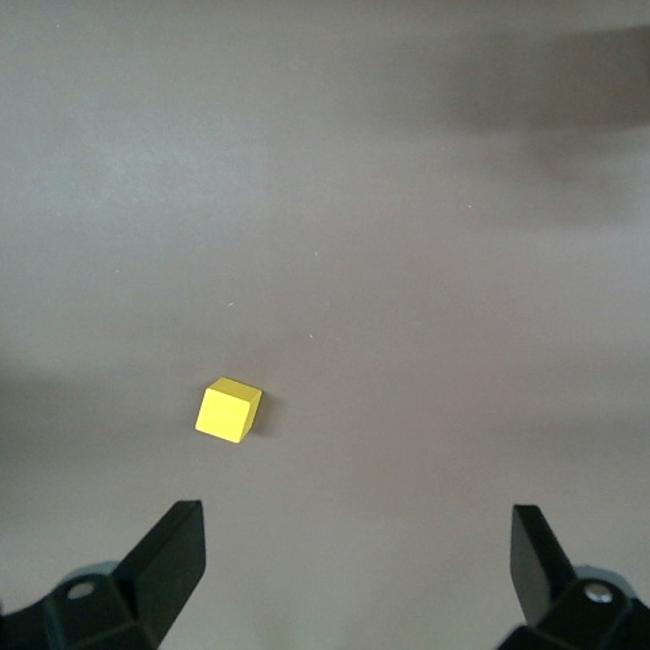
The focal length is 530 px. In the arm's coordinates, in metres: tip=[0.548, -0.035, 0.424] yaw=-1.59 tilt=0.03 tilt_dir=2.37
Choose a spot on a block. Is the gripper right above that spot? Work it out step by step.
Block: at (228, 409)
Spot straight below the gripper: (392, 327)
Error right in the image ~ -0.173 m
Error up in the image ~ -0.080 m
Image right, in the arm's axes = (cos(yaw), sin(yaw)) = (cos(-1.59), sin(-1.59)) = (-0.019, -1.000)
Image up, in the arm's axes = (-sin(yaw), cos(yaw)) = (1.000, -0.019)
Move = error right * image right + error up * image up = -0.173 * (-0.019, -1.000) + (-0.080) * (1.000, -0.019) = (-0.077, 0.175) m
Target = tip + move = (0.548, -0.035) + (-0.077, 0.175) = (0.471, 0.140) m
Length of the move = sqrt((-0.077)**2 + 0.175**2) = 0.191 m
Lined up (within 0.02 m)? 0.191 >= 0.02, so no
